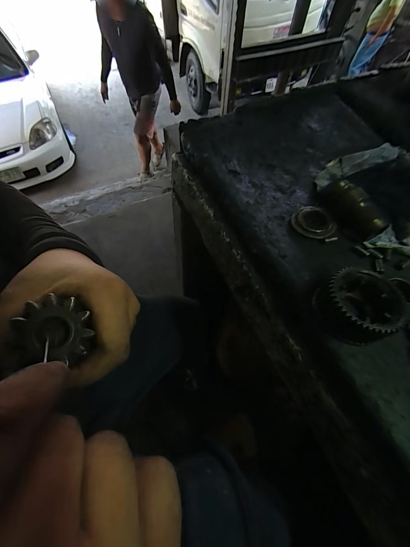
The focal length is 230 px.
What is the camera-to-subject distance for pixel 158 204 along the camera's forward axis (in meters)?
1.47

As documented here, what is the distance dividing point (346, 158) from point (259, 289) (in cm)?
22.7

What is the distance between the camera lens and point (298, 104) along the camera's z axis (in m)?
0.40

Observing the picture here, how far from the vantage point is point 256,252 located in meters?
0.26

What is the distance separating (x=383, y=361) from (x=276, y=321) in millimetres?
91

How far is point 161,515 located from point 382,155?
428 mm

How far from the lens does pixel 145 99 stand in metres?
2.20

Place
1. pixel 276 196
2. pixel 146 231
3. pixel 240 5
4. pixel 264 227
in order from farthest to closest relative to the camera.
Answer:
pixel 240 5 > pixel 146 231 > pixel 276 196 > pixel 264 227

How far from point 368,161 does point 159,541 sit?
0.41m

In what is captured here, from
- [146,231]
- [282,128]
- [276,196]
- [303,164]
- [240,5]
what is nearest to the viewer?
[276,196]

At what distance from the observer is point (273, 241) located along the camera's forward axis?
26.4cm

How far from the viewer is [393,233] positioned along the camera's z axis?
0.27m

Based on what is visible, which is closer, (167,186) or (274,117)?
(274,117)

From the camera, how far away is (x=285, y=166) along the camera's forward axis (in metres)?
0.34

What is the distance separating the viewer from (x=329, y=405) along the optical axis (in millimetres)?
198

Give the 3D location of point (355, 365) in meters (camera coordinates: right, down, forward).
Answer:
(0.124, 0.078, 0.187)

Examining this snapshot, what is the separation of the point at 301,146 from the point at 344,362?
0.31 meters

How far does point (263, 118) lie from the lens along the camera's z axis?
39.0 cm

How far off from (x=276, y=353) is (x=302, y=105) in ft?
1.28

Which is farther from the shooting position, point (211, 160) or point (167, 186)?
point (167, 186)

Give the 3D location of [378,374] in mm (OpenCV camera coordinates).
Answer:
(141, 84, 184)

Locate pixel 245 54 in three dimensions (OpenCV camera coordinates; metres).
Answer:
(0.299, -1.667, 1.972)

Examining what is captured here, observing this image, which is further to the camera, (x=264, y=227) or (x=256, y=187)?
(x=256, y=187)
